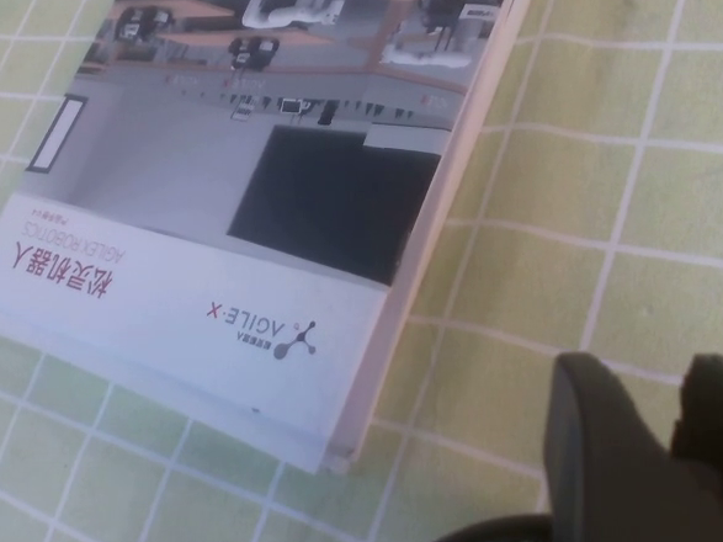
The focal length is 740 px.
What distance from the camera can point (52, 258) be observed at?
328 millimetres

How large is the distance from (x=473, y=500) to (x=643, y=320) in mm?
79

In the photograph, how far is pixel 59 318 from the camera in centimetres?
31.3

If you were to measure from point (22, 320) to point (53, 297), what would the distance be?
0.061ft

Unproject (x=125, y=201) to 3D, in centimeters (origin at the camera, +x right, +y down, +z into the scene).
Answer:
(-10.2, -3.0, 32.2)

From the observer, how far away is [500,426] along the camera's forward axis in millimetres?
246

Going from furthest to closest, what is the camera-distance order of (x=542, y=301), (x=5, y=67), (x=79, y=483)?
(x=5, y=67) > (x=79, y=483) > (x=542, y=301)

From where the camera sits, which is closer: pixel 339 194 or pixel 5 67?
pixel 339 194

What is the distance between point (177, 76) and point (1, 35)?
0.212 metres

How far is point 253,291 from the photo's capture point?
272mm

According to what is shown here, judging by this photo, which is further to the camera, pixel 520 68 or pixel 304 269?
pixel 520 68

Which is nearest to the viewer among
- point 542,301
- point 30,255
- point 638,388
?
point 638,388

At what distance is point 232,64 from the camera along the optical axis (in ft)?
1.068

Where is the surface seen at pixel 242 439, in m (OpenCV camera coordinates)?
(-0.041, 0.058, 0.255)

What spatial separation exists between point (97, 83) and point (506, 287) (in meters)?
0.225

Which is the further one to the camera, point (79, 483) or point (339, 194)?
point (79, 483)

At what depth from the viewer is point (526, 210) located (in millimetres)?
272

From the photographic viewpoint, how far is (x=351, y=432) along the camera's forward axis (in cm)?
24.0

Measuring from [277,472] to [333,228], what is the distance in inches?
3.63

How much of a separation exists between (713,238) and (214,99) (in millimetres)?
204

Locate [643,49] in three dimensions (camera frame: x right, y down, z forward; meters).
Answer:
(0.103, -0.081, 0.276)

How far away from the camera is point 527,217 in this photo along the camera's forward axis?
271 mm

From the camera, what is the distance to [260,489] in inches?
10.81
